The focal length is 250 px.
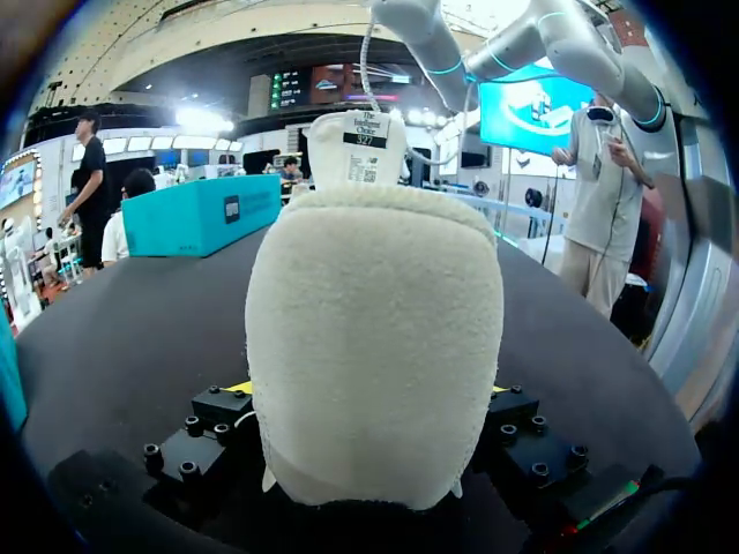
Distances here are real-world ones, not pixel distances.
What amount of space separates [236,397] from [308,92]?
6.55 m

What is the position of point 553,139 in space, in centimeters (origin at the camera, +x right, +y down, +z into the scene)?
(112.3, -86.5, 95.4)

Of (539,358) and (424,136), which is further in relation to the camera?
(424,136)

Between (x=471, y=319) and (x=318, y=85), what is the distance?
656.2 cm

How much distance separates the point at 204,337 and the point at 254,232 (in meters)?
0.41

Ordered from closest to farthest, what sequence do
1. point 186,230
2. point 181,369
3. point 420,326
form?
point 420,326 → point 181,369 → point 186,230

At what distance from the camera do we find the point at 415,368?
0.148ft

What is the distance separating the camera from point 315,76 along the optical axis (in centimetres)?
427.3

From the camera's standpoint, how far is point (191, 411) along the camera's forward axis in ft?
0.36

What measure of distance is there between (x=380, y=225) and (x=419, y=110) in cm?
638.2

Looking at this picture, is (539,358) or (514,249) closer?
(539,358)

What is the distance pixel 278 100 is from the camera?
4.53 meters

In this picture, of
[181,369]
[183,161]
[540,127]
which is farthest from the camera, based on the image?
[183,161]

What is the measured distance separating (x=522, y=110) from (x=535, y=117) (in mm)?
89

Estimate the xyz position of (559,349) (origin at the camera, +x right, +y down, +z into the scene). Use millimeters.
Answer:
(186, 65, 176)

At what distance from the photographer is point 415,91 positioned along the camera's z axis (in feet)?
14.70

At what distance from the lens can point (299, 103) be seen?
181.25 inches

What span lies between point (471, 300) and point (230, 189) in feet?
1.67

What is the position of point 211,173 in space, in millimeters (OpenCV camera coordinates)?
(-3891, -2726, 4776)

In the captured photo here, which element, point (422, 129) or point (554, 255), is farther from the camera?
point (422, 129)

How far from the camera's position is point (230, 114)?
176.63 inches

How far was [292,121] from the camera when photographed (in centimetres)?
486.6

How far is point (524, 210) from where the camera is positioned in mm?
1867
